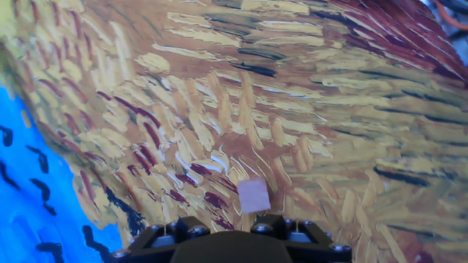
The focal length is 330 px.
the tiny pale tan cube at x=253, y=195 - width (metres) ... 0.032
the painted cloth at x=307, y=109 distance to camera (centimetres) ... 36.6
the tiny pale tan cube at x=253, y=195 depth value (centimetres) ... 34.2
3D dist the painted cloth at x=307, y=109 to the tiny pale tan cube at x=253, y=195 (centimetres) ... 11.2
